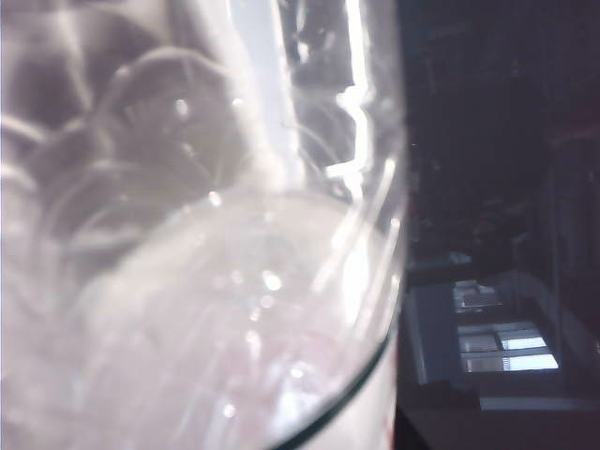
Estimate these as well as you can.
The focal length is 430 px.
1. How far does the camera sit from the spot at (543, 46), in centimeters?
39.0 centimeters
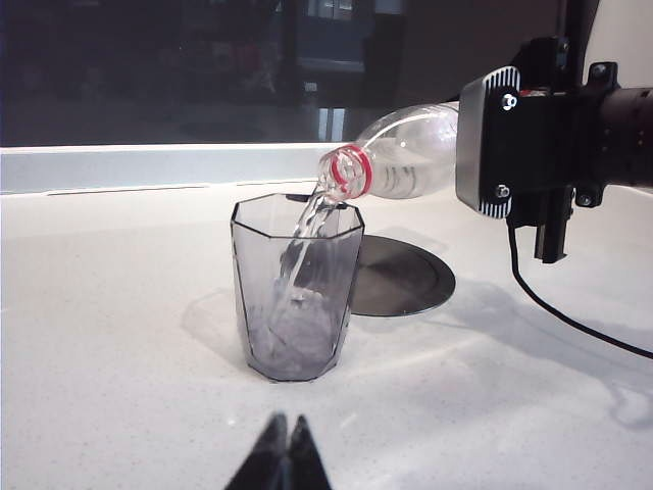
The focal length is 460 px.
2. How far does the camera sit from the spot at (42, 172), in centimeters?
56.4 centimeters
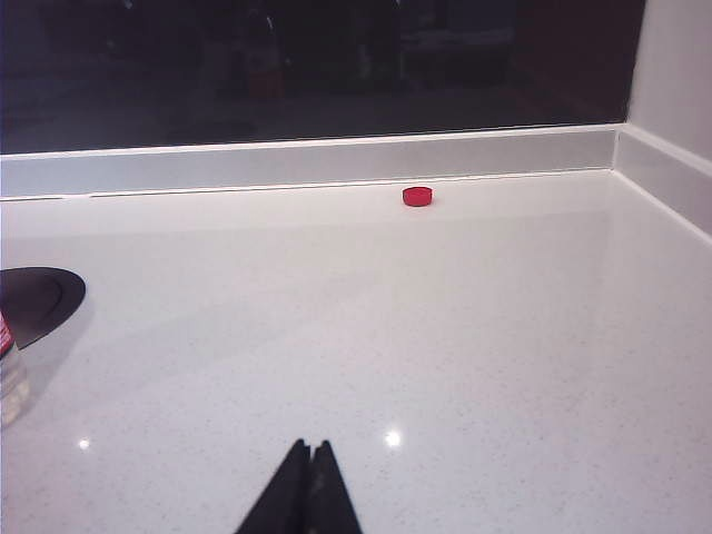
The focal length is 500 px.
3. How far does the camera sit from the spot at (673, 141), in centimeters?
52.1 centimeters
